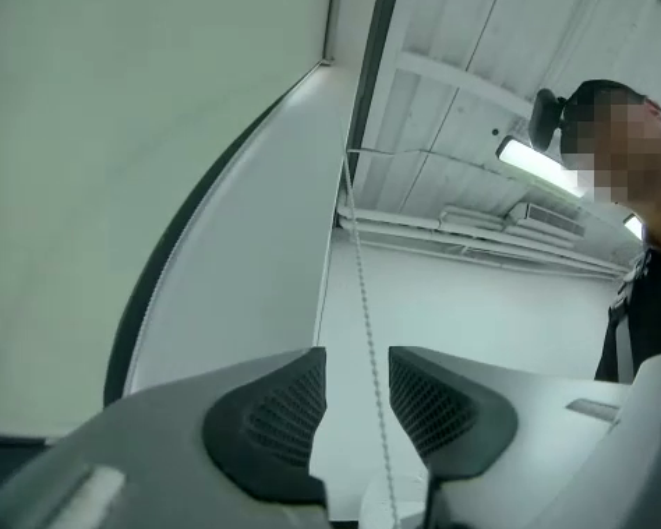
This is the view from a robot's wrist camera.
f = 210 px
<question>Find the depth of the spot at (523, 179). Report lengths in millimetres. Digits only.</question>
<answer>1394</answer>
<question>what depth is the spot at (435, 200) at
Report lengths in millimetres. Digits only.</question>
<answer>1864</answer>
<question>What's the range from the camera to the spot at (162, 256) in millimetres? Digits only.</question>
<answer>257</answer>
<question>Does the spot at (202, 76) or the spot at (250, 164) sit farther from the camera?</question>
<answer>spot at (250, 164)</answer>
